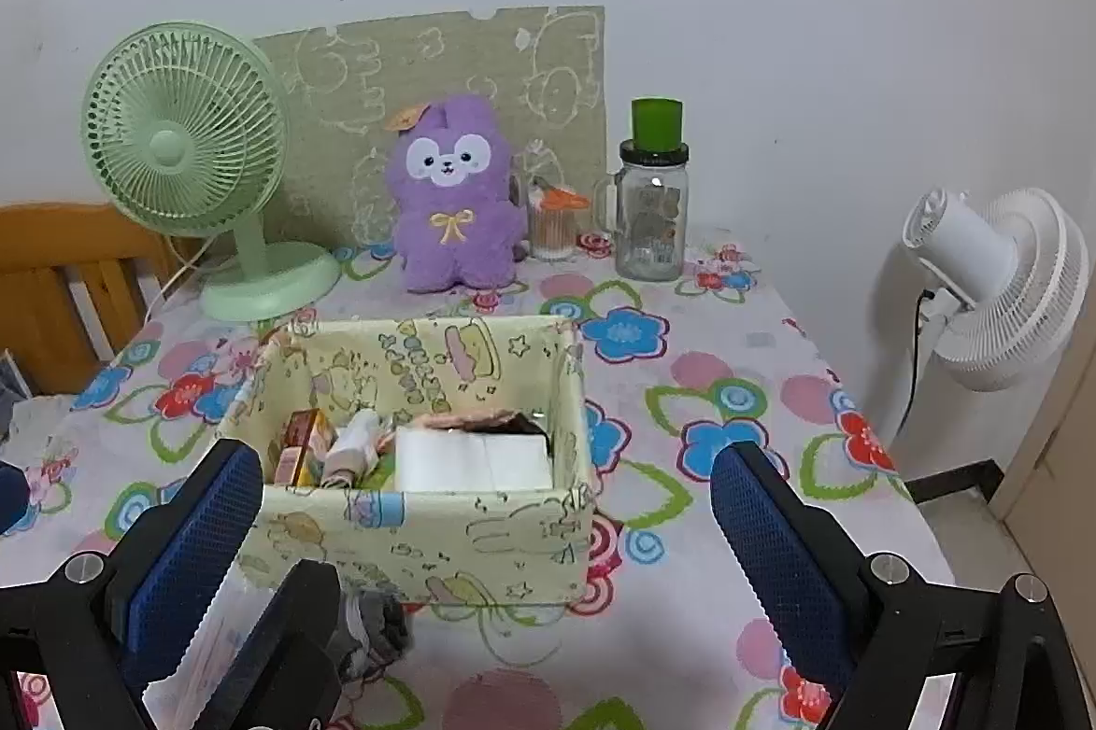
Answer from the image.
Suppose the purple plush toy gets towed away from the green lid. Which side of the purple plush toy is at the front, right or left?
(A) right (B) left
B
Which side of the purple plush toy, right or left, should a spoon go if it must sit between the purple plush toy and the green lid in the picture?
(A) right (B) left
A
